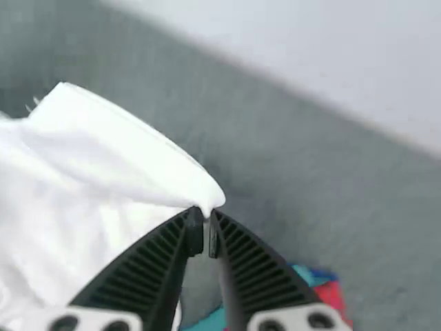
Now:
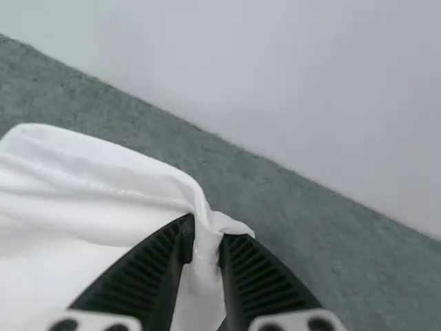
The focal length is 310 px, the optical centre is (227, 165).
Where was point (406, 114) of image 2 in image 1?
[418, 25]
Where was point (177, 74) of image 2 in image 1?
out of view
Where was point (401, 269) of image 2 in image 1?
[401, 193]
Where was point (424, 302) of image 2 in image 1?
[423, 224]
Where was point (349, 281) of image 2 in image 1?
[349, 205]
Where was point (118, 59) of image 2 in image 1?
out of view
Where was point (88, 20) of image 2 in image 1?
out of view
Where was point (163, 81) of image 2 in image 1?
out of view
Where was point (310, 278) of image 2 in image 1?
[309, 204]
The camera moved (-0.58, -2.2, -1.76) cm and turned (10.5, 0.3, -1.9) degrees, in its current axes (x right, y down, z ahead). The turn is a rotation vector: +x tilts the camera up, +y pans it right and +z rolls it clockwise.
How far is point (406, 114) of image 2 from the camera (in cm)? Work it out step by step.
Same point in image 1: (418, 25)
Lens distortion: small
Corrected for the turn = (418, 25) rotated by (-10.5, -0.3, 1.9) degrees = (408, 95)
Parallax in y = 95 - 114 = -19 px
Pixels from centre = 95 - 165 = -70 px
Depth = (focal length · move down - pixels from centre · move ahead) / parallax = (310 · (-2.2) - (-70) · (-1.76)) / (-19) = (-682 - 123.2) / (-19) = -805.2 / (-19) = 42.4 cm
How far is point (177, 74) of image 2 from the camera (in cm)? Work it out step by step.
Same point in image 1: out of view, so can't triangulate
Estimated depth ≈ 46.0 cm
